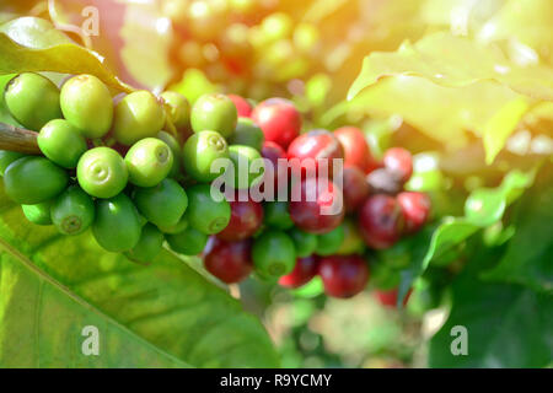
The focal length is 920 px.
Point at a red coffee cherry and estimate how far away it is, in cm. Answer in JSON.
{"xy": [316, 205], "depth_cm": 23.5}
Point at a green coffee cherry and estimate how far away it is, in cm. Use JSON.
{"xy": [87, 106], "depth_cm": 20.0}
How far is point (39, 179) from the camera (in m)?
0.20
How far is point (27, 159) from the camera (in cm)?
20.1
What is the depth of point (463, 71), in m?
0.23
